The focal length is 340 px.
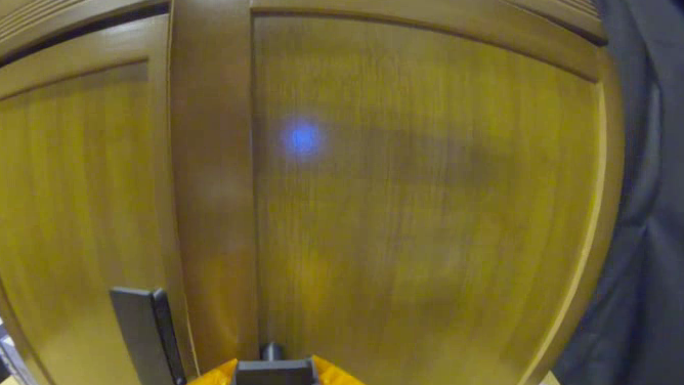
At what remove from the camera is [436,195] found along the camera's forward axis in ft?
0.442

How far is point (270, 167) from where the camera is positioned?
124mm

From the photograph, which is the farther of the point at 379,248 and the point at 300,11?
the point at 379,248

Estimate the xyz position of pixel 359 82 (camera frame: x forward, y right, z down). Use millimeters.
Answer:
(120, 8, -47)

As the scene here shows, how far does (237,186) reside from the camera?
118mm

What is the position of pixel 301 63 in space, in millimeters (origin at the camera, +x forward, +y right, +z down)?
(116, -13, -55)

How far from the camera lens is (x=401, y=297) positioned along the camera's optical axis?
146mm

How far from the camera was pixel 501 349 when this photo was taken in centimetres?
16.5

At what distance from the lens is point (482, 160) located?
0.436ft

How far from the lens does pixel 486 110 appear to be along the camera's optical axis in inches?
5.03

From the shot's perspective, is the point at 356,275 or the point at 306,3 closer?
the point at 306,3

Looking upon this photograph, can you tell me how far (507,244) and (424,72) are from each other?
0.095 meters

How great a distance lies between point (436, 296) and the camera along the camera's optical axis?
0.485ft

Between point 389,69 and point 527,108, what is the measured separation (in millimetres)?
67

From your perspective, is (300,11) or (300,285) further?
(300,285)

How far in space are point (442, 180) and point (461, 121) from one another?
29 millimetres

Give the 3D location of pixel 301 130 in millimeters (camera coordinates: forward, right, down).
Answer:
(122, -14, -27)

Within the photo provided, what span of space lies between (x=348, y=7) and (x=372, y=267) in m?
0.121

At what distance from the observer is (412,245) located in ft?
0.457

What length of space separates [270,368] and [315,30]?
0.484 feet

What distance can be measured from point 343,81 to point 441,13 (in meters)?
0.056
